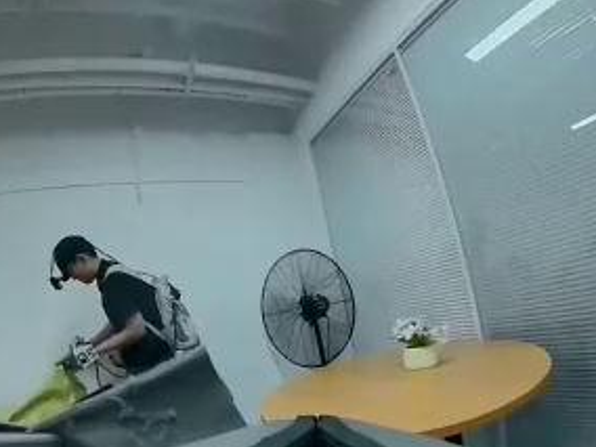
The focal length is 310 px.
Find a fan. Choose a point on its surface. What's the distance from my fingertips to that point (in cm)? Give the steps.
Where the fingertips would meet: at (297, 413), depth ≈ 10.7 cm
Fan: at (307, 303), depth ≈ 207.1 cm
Forward = object depth − fingertip depth = 207.1 − 10.7 = 196.4 cm
Right of the fingertips ≈ -5.5 cm
Down from the fingertips ≈ 20.0 cm
Total distance = √(forward² + right² + down²) = √(196.4² + (-5.5)² + 20.0²) = 197.5 cm
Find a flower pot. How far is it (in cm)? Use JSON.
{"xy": [416, 355], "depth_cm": 106.4}
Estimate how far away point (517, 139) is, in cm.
112.2
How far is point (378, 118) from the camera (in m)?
1.802
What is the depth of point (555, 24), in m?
0.870
